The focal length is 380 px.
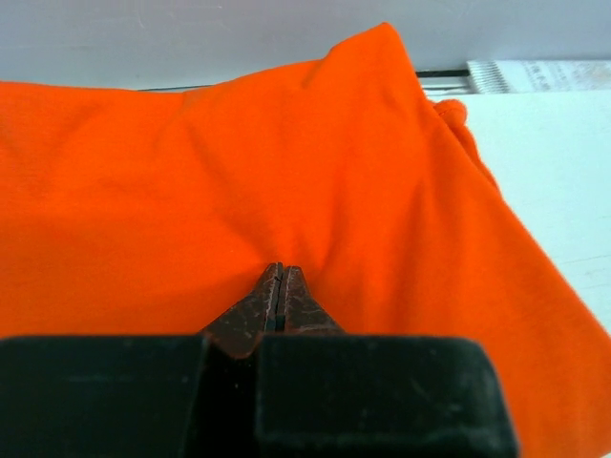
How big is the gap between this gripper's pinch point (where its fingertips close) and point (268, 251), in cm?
1.4

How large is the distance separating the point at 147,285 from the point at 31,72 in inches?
6.15

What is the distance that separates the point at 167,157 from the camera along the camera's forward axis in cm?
17.0

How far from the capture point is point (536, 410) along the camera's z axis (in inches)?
5.46

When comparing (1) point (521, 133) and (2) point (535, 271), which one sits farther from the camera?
(1) point (521, 133)

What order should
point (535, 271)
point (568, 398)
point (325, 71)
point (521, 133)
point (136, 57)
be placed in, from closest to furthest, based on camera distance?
point (568, 398)
point (535, 271)
point (325, 71)
point (136, 57)
point (521, 133)

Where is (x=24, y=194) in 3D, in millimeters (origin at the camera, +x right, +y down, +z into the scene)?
(-114, -16, 154)

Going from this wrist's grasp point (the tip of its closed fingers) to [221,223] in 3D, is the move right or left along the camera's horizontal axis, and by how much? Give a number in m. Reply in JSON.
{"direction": "left", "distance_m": 0.027}

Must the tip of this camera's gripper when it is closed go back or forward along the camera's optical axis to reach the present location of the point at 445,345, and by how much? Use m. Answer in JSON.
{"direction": "back", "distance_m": 0.115}

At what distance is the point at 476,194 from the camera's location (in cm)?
17.2

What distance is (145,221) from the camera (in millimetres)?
157

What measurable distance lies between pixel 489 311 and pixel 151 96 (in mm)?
188

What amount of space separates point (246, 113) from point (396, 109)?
0.07 m

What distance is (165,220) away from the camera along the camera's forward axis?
0.521 feet

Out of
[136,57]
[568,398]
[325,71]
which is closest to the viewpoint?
[568,398]

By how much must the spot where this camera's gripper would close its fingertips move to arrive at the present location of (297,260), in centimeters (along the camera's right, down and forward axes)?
(0.5, -0.5, 0.9)

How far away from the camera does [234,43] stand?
8.89 inches

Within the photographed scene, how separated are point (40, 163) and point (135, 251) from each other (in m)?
0.06

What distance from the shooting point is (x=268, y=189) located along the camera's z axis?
6.55 inches

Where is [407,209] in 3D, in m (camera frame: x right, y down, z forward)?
(0.049, -0.011, 0.170)

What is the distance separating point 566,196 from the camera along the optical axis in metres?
0.22

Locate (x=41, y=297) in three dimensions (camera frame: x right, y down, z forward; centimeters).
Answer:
(-9.7, 2.4, 14.1)

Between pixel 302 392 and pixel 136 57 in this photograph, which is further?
pixel 136 57

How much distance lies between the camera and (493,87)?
28.1 cm

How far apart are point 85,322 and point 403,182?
145 millimetres

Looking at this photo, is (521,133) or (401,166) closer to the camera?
(401,166)

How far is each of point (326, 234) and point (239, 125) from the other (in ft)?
0.22
